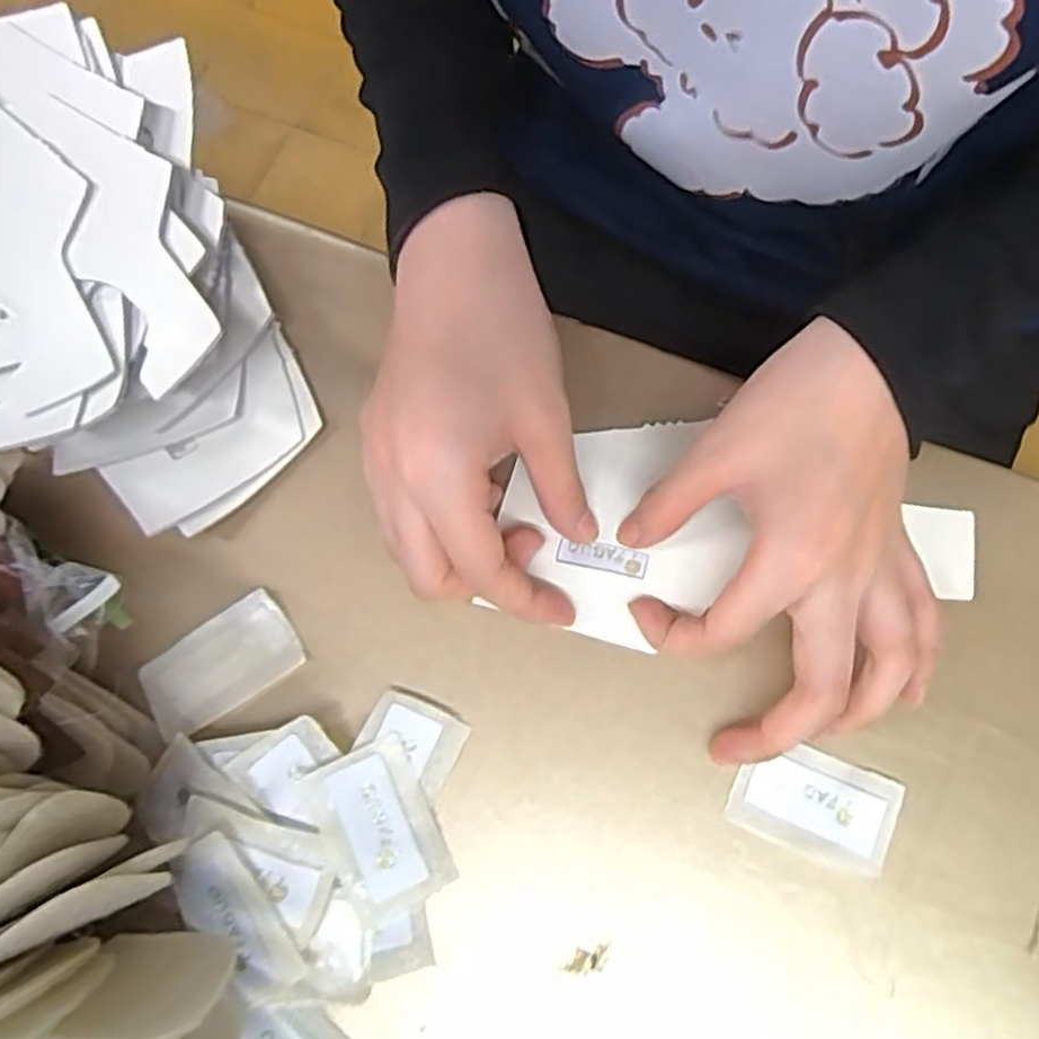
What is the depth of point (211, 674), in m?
0.287
